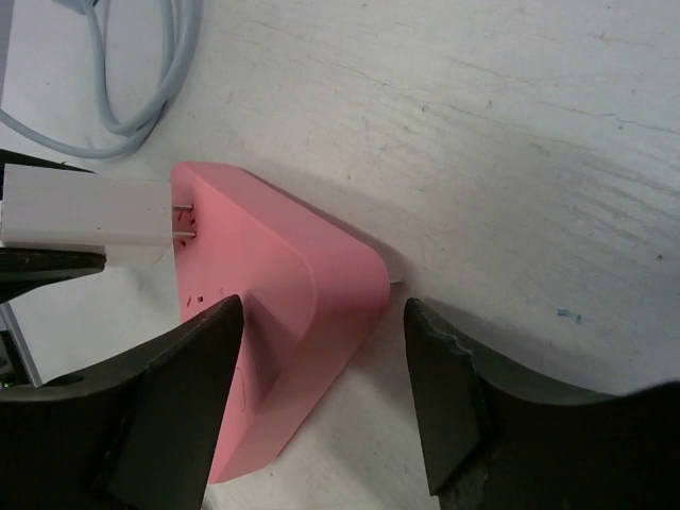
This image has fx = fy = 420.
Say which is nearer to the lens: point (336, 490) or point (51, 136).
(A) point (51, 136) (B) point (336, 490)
B

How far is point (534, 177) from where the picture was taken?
5 inches

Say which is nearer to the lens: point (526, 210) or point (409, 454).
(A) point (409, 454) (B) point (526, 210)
B

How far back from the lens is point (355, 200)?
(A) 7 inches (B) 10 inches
A

